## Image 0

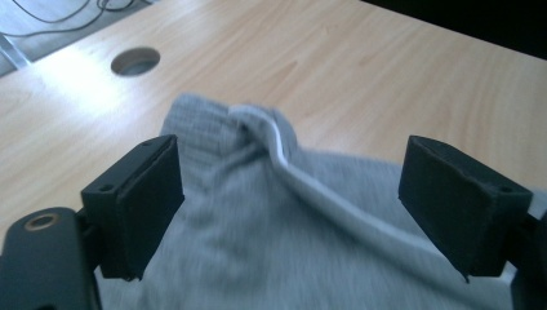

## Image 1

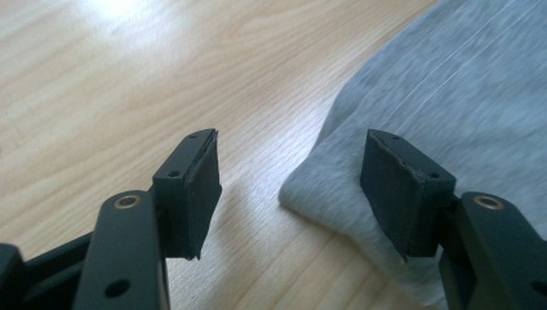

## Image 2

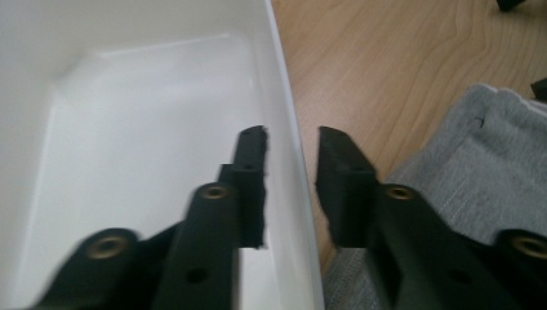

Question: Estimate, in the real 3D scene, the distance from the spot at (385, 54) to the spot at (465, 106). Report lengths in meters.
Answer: 0.077 m.

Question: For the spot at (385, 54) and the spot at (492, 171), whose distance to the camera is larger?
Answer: The spot at (385, 54).

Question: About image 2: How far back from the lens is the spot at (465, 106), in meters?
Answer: 0.204 m.

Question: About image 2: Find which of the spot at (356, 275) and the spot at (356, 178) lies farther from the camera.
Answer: The spot at (356, 275).

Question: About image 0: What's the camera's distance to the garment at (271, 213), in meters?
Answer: 0.185 m.

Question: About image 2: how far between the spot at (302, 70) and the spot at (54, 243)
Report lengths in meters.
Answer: 0.228 m.

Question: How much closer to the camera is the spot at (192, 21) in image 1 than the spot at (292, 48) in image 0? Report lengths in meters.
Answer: 0.124 m.

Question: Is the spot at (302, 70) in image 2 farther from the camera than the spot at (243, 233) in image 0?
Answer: Yep.

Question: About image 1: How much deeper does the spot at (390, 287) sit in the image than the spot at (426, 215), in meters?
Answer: 0.031 m.

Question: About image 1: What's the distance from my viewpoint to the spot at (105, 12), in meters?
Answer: 0.177 m.

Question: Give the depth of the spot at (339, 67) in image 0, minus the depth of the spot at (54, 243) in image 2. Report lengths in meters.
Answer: 0.081 m.

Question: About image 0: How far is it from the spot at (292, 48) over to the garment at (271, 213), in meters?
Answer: 0.188 m.

